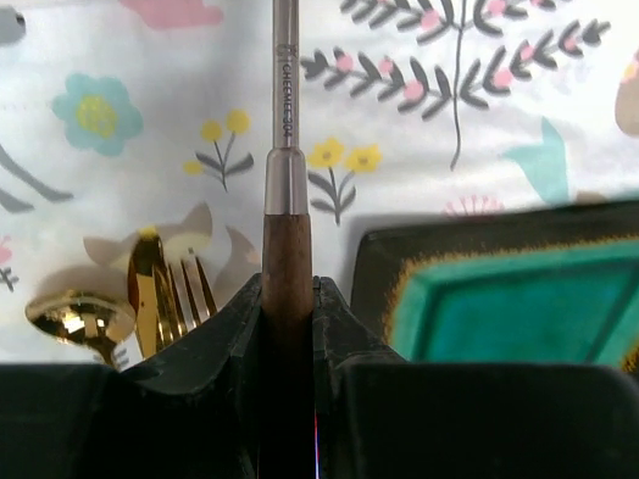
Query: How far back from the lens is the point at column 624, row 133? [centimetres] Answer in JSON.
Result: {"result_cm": 20.1}
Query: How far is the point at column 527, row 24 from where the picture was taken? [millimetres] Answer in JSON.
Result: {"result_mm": 166}
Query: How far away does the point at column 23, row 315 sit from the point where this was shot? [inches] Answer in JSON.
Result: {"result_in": 7.8}
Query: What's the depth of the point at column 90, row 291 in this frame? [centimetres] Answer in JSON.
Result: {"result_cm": 18.2}
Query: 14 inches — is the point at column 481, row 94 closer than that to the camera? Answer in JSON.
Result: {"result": true}
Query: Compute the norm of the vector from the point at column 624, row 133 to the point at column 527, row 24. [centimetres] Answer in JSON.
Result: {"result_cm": 7.2}
